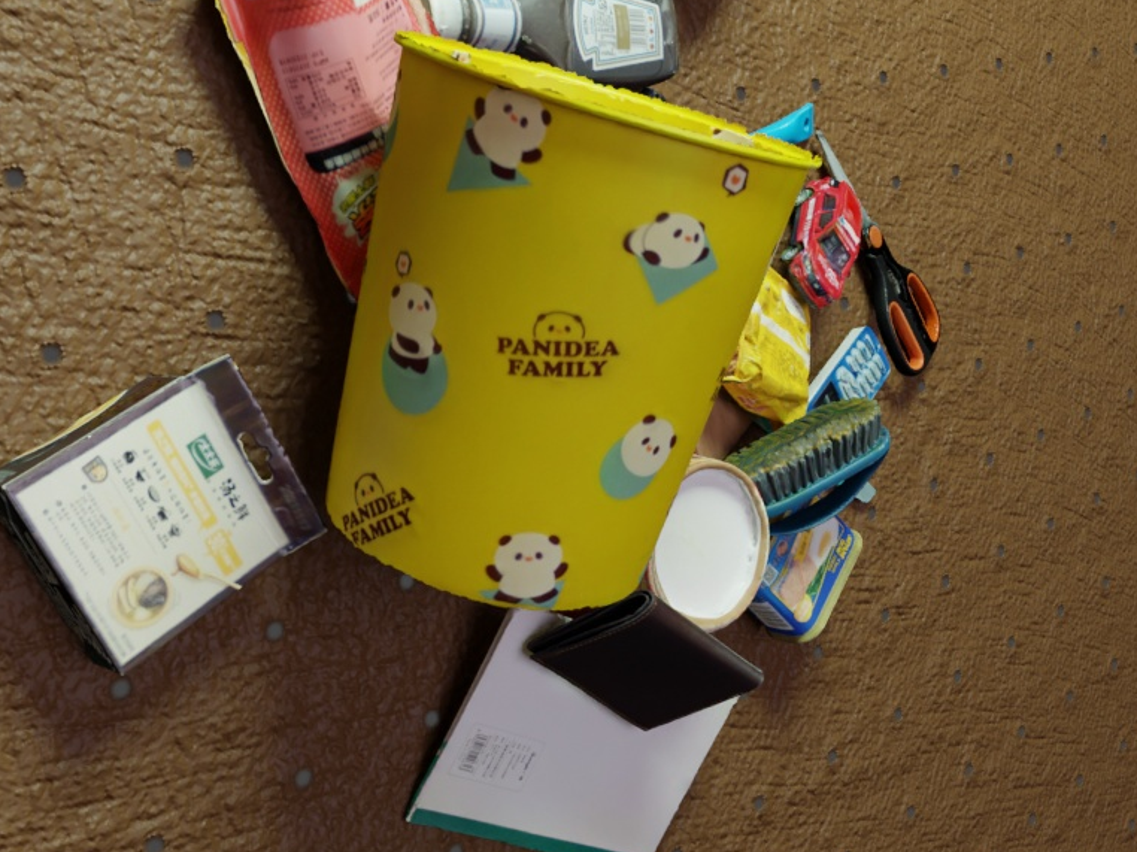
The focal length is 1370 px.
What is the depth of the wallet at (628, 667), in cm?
84.7
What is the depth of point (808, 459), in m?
0.942
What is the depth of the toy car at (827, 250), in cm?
103.8
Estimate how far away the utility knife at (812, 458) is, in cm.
107.6
